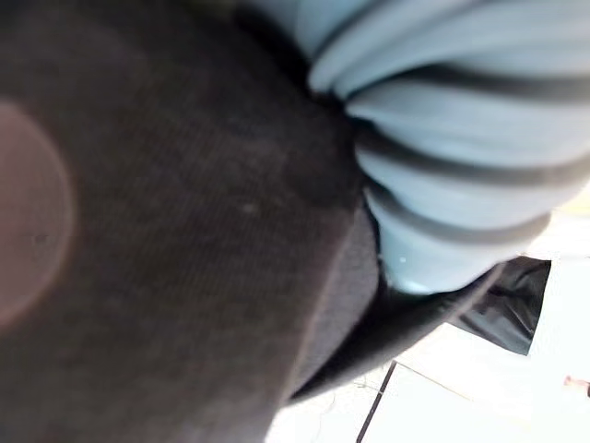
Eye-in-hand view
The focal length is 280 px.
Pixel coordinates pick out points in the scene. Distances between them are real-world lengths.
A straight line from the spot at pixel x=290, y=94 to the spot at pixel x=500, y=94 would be 46 mm long.
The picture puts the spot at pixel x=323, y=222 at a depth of 73 mm.
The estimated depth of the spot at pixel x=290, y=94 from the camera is 72 mm.
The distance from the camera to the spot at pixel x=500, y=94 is 53 mm.
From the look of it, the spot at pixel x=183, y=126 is 62 mm from the camera.
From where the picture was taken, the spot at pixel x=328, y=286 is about 79 mm away.
